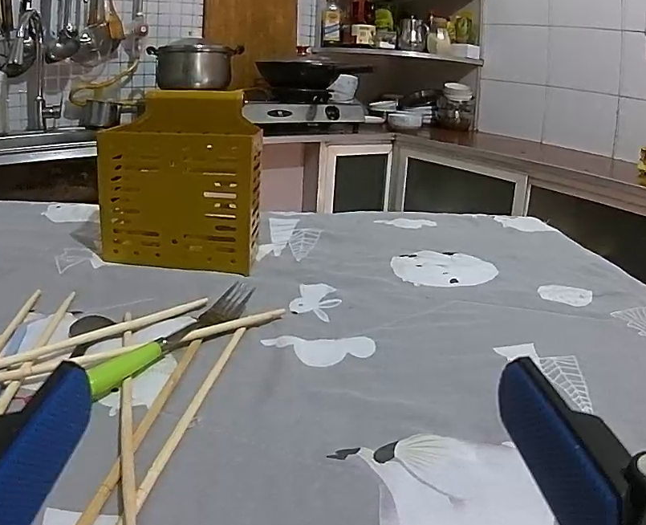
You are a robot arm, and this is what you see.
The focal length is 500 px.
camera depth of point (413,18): 186.3 cm.
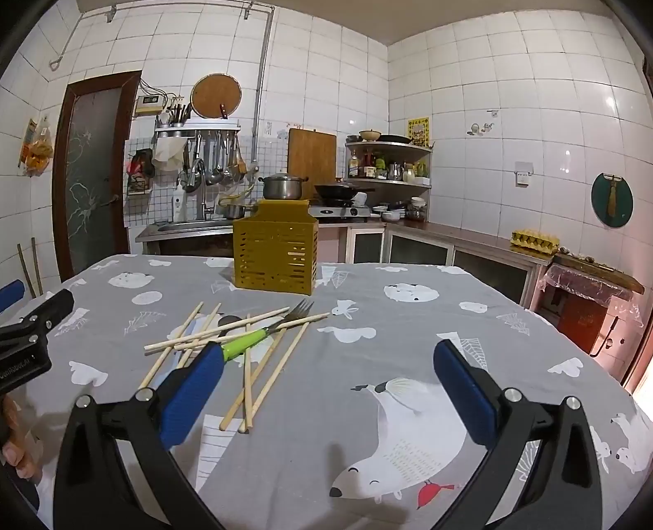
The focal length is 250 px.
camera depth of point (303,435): 16.9 cm.
